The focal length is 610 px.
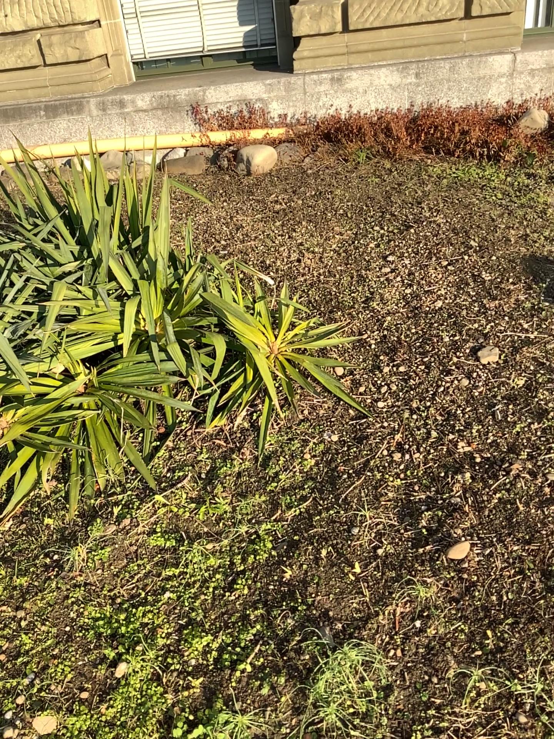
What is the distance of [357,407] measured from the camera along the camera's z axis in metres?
2.14

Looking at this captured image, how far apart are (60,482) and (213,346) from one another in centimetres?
69

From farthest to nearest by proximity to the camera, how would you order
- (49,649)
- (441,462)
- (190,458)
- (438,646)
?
(190,458)
(441,462)
(49,649)
(438,646)

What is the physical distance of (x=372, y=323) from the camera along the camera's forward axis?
2650 millimetres

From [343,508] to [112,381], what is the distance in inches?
36.0

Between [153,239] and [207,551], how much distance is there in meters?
1.18

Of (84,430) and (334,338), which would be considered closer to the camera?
(84,430)

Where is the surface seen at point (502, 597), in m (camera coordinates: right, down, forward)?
(0.53, 0.56, 1.44)

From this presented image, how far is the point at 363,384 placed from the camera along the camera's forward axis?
225 cm

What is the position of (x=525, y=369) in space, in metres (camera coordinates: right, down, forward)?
(0.91, 0.03, 2.22)

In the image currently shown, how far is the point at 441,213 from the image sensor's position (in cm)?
373

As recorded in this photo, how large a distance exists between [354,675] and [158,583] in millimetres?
574

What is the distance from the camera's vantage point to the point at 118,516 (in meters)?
1.85

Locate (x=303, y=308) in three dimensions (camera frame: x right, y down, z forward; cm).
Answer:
(12, -24, 274)

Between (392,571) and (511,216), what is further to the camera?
(511,216)

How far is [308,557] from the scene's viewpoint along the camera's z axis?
1.63 m

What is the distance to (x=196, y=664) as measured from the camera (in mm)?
1429

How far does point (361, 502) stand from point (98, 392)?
0.99 m

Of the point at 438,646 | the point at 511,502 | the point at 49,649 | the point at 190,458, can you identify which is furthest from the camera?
the point at 190,458

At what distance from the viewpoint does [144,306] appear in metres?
2.24

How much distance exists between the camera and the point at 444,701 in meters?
1.30

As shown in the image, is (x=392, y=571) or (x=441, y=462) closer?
(x=392, y=571)

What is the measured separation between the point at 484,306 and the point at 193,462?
1.48m
